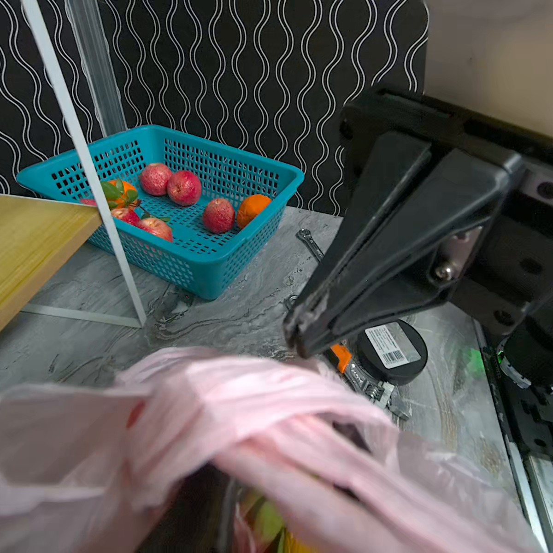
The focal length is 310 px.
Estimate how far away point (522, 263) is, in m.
0.118
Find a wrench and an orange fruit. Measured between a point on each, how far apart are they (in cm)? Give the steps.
Wrench: at (305, 237), depth ≈ 55.5 cm
Orange fruit: at (253, 202), depth ≈ 50.7 cm
Difference across the image ≈ 10.1 cm
Depth difference = 55.5 - 50.7 = 4.8 cm
Straight-line distance = √(difference across the image² + depth difference²) = √(10.1² + 4.8²) = 11.2 cm
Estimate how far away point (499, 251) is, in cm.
12.3
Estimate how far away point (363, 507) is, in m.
0.062
